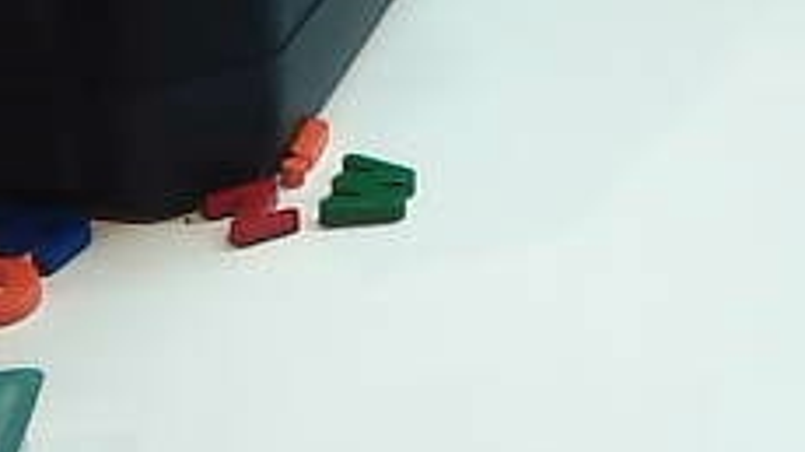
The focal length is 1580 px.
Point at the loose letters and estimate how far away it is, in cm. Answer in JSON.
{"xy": [372, 208], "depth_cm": 44.1}
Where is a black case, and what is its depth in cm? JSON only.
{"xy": [26, 8], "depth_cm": 40.7}
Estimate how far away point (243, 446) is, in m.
0.359
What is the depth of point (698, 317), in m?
0.402
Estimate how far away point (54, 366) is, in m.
0.384
